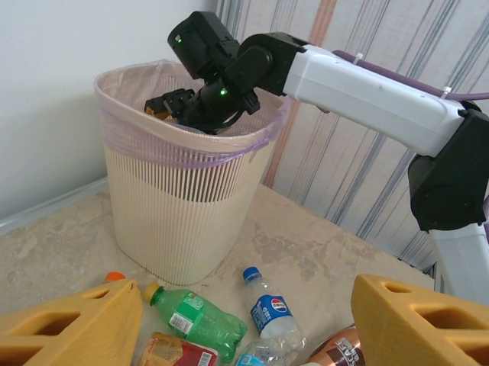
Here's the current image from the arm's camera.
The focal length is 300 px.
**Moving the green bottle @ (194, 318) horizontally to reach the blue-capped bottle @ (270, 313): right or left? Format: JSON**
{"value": "right"}

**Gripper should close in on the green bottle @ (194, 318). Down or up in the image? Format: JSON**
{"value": "down"}

